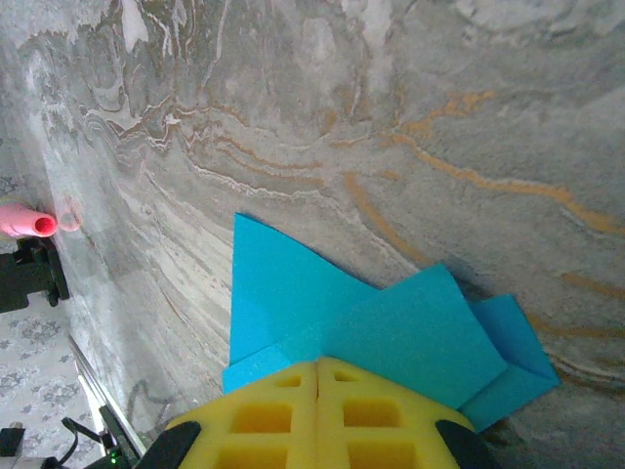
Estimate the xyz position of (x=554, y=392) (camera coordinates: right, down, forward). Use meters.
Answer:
(0.035, 0.023, 0.054)

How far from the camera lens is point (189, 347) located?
169 millimetres

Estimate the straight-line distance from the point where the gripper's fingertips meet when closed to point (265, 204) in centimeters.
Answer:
4.5

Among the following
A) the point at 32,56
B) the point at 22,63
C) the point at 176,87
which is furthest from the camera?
the point at 22,63

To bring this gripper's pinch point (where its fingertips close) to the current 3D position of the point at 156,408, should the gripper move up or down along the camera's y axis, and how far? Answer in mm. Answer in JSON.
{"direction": "down", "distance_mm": 82}

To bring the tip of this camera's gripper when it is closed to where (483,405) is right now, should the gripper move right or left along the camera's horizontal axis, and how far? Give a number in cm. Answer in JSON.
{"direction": "right", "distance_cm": 2.7}

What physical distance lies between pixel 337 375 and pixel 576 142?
0.201 feet

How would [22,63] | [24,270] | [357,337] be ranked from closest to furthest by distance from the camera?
1. [357,337]
2. [22,63]
3. [24,270]

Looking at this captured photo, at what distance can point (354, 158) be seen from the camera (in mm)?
71

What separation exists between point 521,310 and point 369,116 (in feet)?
0.128

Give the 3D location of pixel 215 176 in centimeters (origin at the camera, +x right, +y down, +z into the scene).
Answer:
(-2.9, -1.7, 11.2)

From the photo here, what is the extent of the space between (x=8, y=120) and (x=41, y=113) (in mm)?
233

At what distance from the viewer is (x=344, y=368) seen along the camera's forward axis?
0.084 meters

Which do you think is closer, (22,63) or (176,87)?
(176,87)

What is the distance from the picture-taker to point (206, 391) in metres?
0.168

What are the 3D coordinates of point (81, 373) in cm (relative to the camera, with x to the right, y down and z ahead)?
(-36.5, 21.8, 59.3)

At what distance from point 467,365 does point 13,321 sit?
27.49 inches

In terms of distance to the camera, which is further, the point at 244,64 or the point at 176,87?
the point at 176,87

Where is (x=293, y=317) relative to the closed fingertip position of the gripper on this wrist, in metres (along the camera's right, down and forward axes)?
(-0.006, -0.014, 0.005)

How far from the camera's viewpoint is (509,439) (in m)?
0.062

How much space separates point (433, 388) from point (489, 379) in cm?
1.2

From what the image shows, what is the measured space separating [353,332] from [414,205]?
0.032 m

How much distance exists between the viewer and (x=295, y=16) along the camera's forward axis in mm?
73

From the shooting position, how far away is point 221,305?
0.433 ft

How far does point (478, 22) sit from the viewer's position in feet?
0.162

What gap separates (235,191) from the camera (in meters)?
0.105

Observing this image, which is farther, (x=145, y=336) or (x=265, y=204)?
(x=145, y=336)
